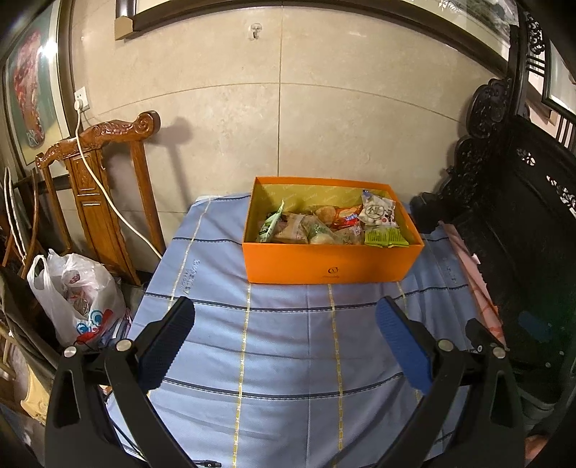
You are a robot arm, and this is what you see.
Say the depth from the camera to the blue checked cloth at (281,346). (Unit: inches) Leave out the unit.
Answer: 13.8
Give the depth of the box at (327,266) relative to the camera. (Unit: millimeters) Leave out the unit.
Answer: 397
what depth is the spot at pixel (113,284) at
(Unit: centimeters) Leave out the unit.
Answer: 56.2
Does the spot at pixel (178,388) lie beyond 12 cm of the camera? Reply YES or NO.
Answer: YES.
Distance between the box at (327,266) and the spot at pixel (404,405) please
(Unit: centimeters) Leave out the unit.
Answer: 30.0
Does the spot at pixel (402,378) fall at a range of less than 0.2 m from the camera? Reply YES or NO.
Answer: NO.
